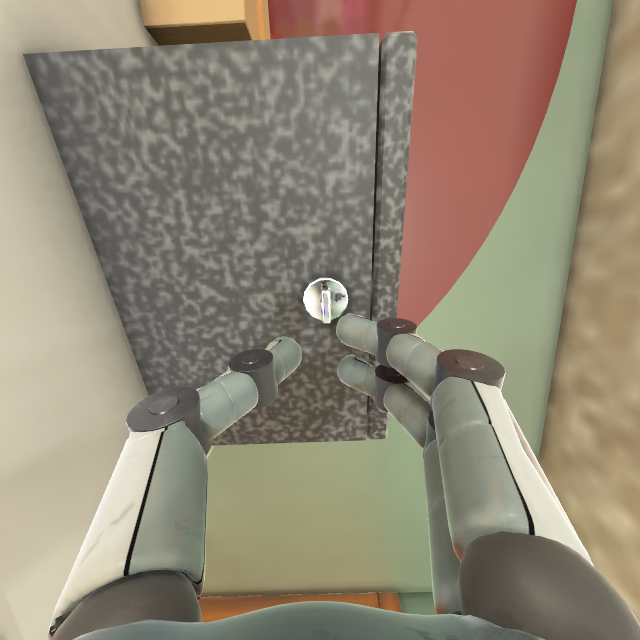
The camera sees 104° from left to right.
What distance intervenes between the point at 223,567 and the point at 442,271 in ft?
3.274

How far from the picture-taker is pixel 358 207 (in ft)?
0.558

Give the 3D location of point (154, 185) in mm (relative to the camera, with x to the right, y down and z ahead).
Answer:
(-109, -89, 165)

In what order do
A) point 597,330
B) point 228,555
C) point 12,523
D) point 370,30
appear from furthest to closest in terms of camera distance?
point 228,555 → point 597,330 → point 370,30 → point 12,523

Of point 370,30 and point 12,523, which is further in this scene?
point 370,30

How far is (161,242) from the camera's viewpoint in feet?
0.585

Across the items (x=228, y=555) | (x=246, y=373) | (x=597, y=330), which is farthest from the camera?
(x=228, y=555)

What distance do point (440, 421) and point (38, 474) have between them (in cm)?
21.2

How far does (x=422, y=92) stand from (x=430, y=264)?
0.319 m

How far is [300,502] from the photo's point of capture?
67.0 cm

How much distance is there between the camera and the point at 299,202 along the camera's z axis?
16.9 cm

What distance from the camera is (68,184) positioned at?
163mm

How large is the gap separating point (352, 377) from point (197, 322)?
0.469 ft

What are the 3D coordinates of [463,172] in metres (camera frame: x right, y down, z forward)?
(0.286, -0.294, 0.498)

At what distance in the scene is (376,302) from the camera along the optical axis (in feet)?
0.639

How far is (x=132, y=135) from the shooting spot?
0.155 metres

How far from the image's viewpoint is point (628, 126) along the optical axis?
42.5 cm

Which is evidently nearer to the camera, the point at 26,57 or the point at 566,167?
the point at 26,57

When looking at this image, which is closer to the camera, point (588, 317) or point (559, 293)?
point (588, 317)

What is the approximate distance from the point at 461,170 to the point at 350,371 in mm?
564

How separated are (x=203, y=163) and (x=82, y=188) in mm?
84

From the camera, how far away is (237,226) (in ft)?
0.572

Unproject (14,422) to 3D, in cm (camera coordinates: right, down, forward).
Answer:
(-15.9, 5.3, 13.0)
